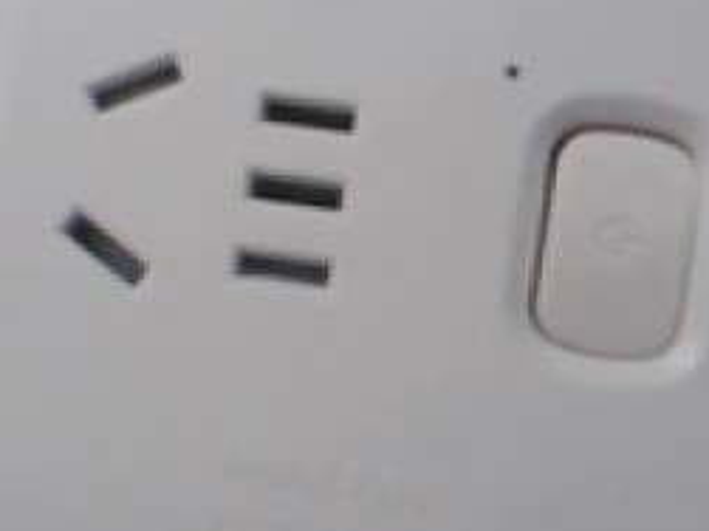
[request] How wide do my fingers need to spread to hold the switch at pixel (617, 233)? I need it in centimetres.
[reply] 1.1 cm
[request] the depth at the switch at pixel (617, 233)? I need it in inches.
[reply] 4.1 in
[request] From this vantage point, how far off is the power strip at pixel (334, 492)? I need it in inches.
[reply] 4.0 in
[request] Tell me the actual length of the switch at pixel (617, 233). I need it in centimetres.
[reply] 1.7 cm
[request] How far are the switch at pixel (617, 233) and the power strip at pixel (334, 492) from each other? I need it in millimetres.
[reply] 29 mm
